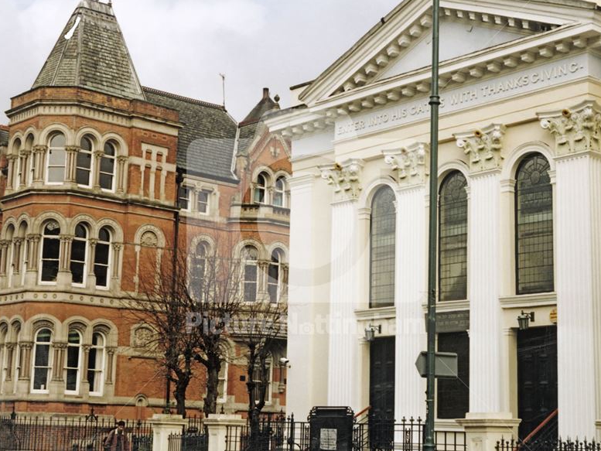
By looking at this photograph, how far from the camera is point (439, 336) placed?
28.7 meters

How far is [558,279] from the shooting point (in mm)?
25078

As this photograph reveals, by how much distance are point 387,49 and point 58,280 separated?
61.6 ft

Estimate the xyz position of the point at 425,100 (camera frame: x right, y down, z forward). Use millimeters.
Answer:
(3681, -3704, 29495)

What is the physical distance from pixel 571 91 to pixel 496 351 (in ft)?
23.2

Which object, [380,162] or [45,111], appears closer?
[380,162]

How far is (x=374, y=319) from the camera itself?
30.5m

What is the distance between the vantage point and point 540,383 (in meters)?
26.0

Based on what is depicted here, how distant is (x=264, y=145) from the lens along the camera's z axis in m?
49.9

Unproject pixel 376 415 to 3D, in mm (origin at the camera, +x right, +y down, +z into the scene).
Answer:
(2294, 5735, 30212)

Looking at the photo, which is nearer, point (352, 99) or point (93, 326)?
point (352, 99)

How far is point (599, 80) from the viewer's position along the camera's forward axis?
25.6 m

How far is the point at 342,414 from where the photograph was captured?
24.3m

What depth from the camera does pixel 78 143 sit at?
42.7 m

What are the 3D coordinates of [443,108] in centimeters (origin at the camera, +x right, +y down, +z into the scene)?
(416, -340, 2901)

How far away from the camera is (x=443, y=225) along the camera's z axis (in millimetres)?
29245

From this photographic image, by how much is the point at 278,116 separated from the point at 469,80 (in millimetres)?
8625

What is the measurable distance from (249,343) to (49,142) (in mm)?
13147

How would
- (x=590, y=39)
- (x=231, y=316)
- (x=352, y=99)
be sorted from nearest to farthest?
(x=590, y=39) < (x=352, y=99) < (x=231, y=316)

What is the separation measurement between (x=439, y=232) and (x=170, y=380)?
1717cm

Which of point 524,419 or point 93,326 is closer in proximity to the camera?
point 524,419

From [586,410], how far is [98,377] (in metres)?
24.2

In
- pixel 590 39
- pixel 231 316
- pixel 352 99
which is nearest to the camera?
pixel 590 39
